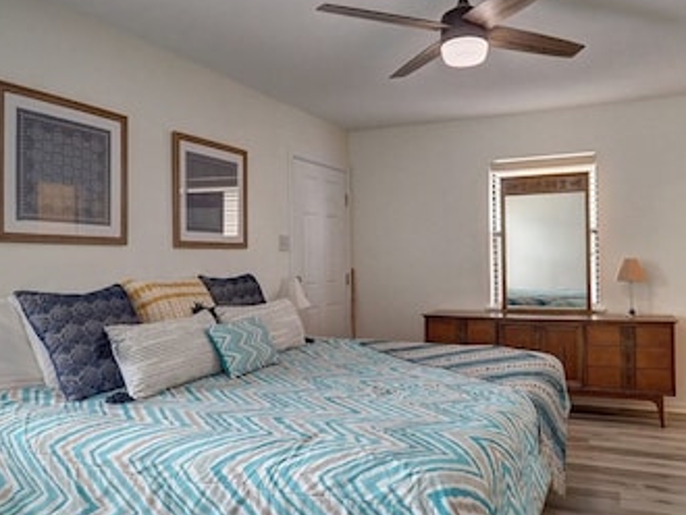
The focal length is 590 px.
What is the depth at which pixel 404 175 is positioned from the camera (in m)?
5.49

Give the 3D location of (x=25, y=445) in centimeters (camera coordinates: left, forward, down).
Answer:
(105, 206, 63)

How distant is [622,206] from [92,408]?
162 inches

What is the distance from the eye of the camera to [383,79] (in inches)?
160

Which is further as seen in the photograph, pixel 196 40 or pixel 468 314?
pixel 468 314

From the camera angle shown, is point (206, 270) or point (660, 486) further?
point (206, 270)

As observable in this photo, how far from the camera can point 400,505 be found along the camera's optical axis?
1.48 metres

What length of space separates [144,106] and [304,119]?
1734mm

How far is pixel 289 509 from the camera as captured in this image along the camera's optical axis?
1601 millimetres

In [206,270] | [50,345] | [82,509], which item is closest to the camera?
[82,509]

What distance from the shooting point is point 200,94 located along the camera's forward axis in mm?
3904

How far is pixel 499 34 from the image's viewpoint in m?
2.55

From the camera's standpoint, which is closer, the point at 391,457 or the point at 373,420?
the point at 391,457

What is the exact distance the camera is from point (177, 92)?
3.73 m

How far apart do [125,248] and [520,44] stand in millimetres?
2327

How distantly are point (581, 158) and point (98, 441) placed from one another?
4222mm

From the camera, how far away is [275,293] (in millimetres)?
4570

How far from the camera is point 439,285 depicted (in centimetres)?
535

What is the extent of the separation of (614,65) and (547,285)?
188 cm

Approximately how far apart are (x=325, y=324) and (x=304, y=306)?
81 cm

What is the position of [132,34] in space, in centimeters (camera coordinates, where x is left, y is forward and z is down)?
(116, 341, -124)

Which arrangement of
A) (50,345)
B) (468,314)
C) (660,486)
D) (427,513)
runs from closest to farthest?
(427,513) < (50,345) < (660,486) < (468,314)

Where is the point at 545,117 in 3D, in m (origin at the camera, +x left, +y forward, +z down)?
(-1.75, 4.90, -1.20)
